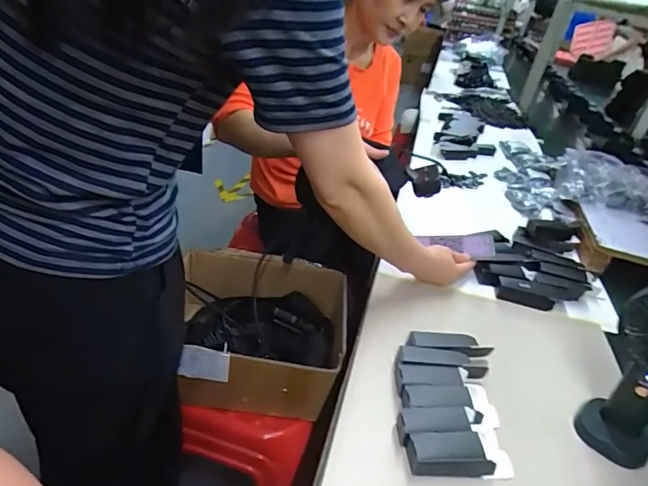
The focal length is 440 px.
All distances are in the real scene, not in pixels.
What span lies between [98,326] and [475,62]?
2.118 metres

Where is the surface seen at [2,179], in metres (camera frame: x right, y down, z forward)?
(-0.298, -0.059, 0.406)

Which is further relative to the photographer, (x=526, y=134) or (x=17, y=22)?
(x=526, y=134)

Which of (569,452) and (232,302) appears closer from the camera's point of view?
(569,452)

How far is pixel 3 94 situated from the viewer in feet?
1.207

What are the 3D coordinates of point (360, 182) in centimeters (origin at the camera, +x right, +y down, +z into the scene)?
(4.1, -7.0, 50.4)

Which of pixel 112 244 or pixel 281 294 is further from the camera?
pixel 281 294

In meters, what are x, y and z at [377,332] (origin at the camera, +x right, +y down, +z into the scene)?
(0.075, 0.126, 0.613)

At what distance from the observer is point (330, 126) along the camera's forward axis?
430 millimetres

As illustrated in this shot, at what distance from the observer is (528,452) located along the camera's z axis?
1.654 ft

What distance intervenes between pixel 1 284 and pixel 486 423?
21.11 inches

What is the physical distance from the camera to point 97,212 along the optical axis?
42.9 centimetres

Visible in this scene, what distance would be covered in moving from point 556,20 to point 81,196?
173.7 centimetres

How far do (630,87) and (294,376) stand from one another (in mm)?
1965

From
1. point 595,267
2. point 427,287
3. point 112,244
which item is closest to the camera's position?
point 112,244

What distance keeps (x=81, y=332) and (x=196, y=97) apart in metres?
0.260

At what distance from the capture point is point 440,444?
18.31 inches

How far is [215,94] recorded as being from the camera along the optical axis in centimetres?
43.0

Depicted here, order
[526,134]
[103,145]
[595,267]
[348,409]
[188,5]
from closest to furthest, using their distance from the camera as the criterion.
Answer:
1. [188,5]
2. [103,145]
3. [348,409]
4. [595,267]
5. [526,134]

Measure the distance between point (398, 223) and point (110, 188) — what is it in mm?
330

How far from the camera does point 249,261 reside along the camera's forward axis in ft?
2.964

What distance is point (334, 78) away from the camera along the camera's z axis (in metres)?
0.394

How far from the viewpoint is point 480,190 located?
1102 millimetres
